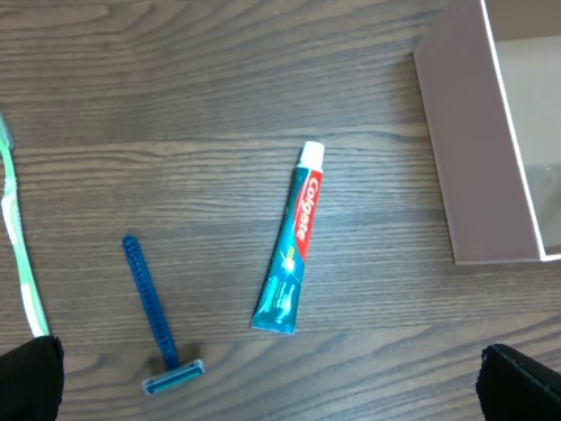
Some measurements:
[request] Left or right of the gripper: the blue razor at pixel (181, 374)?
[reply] left
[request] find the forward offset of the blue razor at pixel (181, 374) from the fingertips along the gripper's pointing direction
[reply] ~14.6 cm
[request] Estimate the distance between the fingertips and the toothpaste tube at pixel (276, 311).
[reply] ~22.3 cm
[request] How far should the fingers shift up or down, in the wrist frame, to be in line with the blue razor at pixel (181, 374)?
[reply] down: 16.6 cm
